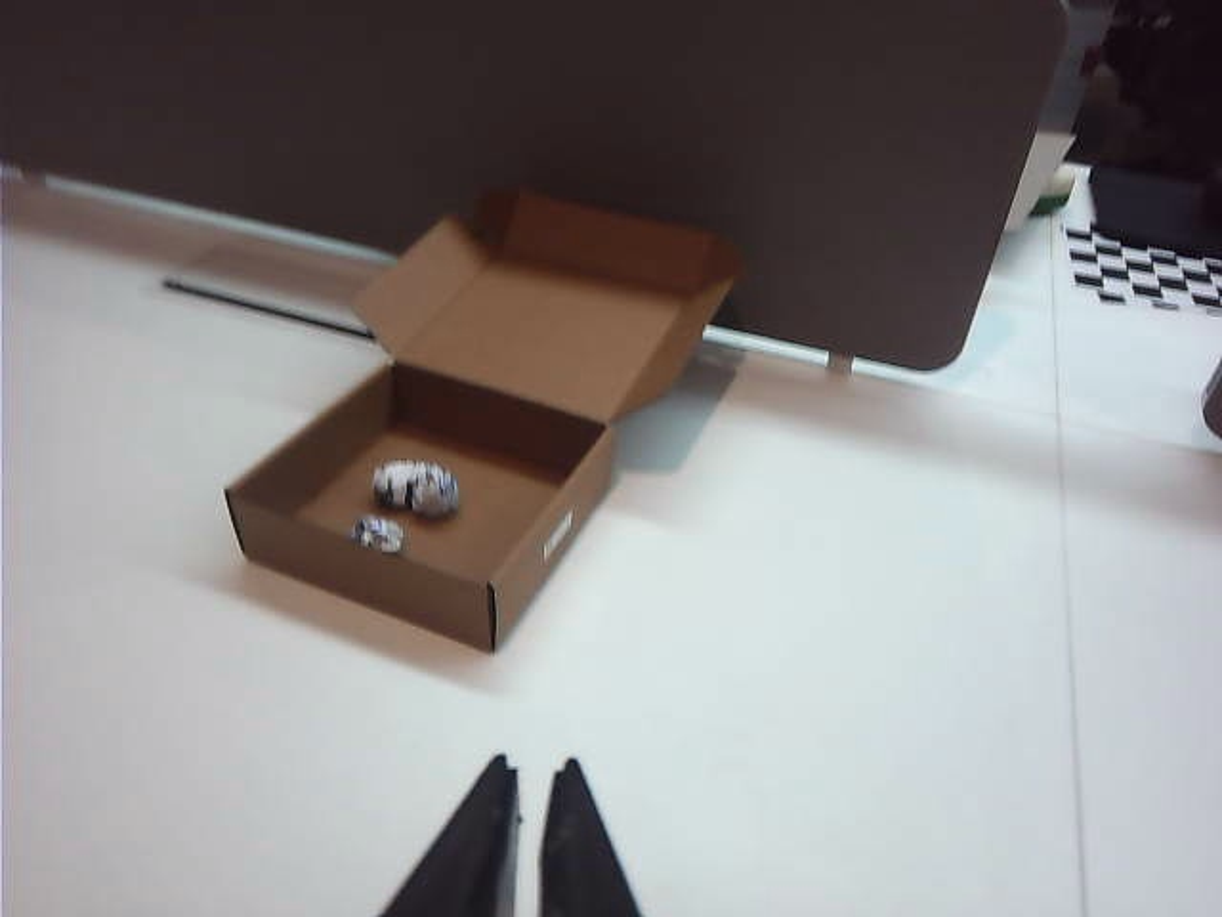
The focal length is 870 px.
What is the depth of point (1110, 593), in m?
0.636
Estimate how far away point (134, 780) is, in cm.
47.9
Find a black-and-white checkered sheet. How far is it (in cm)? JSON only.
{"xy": [1146, 268], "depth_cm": 107.2}
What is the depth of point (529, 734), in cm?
51.7
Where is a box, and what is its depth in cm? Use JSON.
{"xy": [537, 558], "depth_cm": 58.2}
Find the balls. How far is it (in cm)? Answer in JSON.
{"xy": [379, 533], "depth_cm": 60.1}
